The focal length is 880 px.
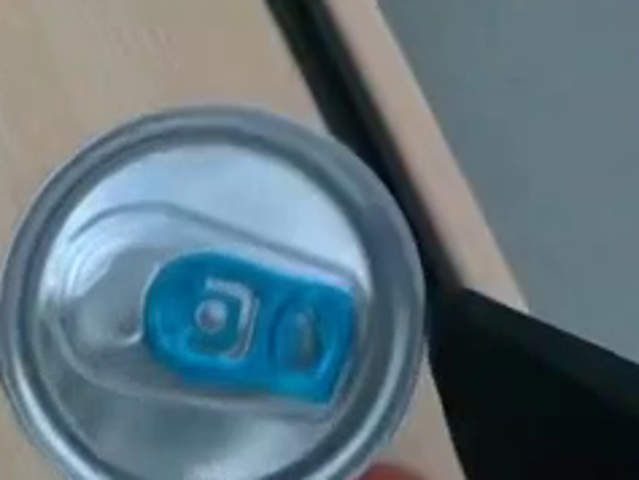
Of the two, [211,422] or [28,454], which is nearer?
[211,422]

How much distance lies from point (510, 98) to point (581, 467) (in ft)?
3.75

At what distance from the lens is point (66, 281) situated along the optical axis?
0.351 ft

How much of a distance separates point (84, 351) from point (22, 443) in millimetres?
136

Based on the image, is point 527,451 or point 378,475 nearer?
point 527,451

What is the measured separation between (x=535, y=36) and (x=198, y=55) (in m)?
1.03

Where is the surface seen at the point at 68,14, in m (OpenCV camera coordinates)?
(-0.069, -0.062, 0.229)

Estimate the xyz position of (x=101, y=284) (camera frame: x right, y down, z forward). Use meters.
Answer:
(-0.027, 0.006, 0.108)

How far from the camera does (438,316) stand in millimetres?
113

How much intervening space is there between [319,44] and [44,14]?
86 mm

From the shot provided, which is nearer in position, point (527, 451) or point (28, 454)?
point (527, 451)

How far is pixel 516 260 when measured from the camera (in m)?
1.19

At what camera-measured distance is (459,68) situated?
1.17m

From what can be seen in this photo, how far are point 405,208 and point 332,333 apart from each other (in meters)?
0.17

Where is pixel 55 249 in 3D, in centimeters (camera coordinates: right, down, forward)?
(-3.3, 0.1, 10.7)

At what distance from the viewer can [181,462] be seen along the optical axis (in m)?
0.11

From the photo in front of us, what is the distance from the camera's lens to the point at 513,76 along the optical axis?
119.1cm

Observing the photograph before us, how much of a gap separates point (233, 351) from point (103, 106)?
141 millimetres

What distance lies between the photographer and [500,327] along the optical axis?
0.328 feet

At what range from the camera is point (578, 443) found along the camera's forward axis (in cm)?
8.7

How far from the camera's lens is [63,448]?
0.11 m
